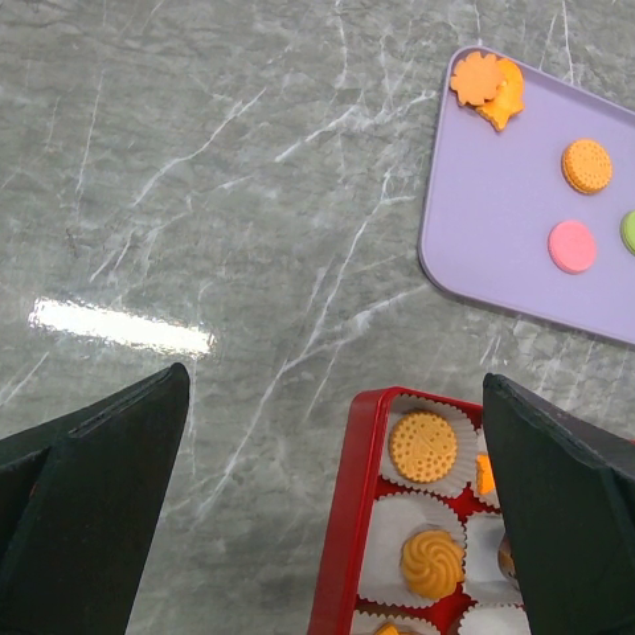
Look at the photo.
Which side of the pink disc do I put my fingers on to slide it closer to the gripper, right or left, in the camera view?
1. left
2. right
2

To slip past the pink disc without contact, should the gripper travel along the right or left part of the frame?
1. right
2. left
2

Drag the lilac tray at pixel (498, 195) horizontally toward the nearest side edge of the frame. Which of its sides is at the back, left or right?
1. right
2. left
2

